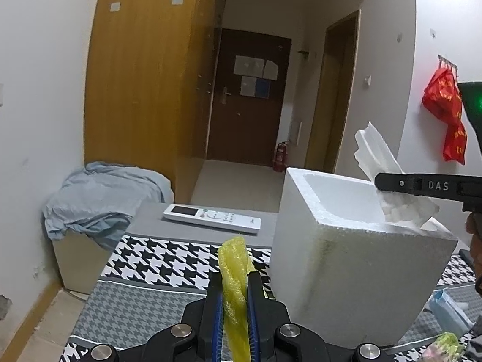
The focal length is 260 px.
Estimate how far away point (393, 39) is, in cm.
121.0
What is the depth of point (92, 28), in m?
1.041
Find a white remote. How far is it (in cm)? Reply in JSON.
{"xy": [179, 213], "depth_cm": 51.0}
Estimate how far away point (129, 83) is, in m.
1.212
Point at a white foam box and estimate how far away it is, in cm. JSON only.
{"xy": [355, 277], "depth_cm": 21.2}
